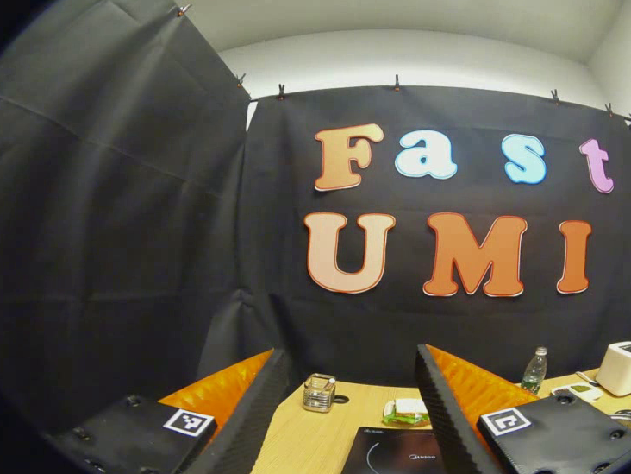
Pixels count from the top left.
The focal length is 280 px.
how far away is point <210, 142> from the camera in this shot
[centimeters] ~79 cm
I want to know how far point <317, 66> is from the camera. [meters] ~1.33 m
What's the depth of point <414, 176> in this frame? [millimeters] ~871 mm
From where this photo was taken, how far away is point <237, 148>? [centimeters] ~94 cm
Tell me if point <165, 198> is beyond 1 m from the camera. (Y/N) N
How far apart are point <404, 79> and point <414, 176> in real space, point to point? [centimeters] ~63 cm
